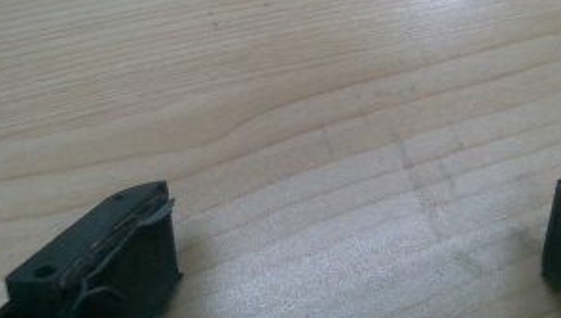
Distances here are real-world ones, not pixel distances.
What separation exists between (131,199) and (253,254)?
0.04 meters

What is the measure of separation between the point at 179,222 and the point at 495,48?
0.11 m

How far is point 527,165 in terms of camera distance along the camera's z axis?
11.0 centimetres

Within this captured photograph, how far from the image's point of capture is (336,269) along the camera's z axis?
102 mm

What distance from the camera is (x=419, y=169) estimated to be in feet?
0.37

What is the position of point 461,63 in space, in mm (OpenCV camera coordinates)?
(58, -31, 128)

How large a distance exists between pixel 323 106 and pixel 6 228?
0.302 feet

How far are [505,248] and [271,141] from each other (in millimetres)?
69

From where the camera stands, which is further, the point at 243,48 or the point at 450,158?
the point at 243,48

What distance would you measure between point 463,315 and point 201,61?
4.18 inches

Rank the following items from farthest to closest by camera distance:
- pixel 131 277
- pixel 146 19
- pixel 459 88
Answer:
pixel 146 19 > pixel 459 88 > pixel 131 277

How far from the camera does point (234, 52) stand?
0.14m

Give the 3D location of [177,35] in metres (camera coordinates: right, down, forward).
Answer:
(-0.034, -0.041, 0.142)

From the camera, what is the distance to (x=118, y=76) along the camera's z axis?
5.32 inches

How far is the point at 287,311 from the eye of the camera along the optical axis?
0.10 m

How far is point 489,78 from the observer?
0.12m

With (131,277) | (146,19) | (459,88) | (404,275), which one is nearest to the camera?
(131,277)

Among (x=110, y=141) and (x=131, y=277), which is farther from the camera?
(x=110, y=141)

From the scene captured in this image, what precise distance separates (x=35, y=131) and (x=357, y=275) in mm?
102

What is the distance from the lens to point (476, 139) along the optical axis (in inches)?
4.54

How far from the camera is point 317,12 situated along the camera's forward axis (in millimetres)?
142

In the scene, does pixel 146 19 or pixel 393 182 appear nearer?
pixel 393 182

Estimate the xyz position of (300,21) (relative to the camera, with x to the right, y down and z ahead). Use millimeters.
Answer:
(7, -47, 141)
